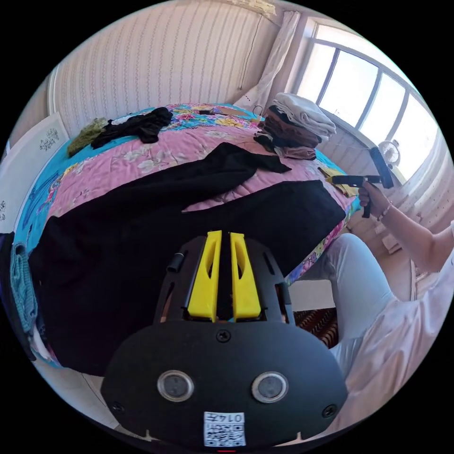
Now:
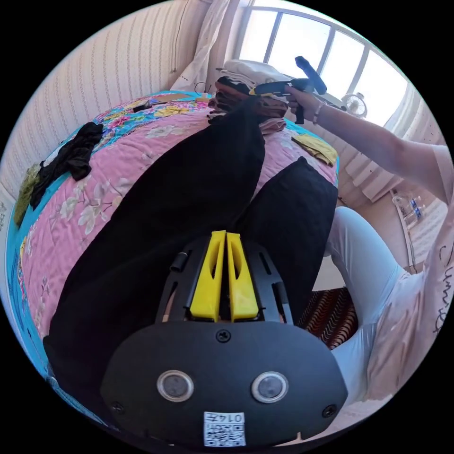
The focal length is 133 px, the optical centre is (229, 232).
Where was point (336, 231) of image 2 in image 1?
[338, 249]
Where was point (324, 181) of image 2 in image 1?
[334, 203]
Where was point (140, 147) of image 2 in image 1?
[199, 139]
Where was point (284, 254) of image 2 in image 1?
[275, 227]
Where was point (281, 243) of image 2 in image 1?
[275, 219]
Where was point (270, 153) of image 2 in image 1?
[292, 170]
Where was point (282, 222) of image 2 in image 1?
[281, 208]
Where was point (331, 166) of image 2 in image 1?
[347, 196]
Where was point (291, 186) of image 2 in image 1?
[299, 192]
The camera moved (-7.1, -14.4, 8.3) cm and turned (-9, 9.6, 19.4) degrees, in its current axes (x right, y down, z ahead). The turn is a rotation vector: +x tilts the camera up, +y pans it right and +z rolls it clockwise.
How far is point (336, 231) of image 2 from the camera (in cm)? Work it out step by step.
In image 1: (338, 249)
Lens distortion: too large to triangulate
Depth by eye ≈ 40.7 cm
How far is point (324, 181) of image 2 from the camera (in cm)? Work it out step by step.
In image 1: (334, 203)
Lens distortion: too large to triangulate
Depth by eye ≈ 42.8 cm
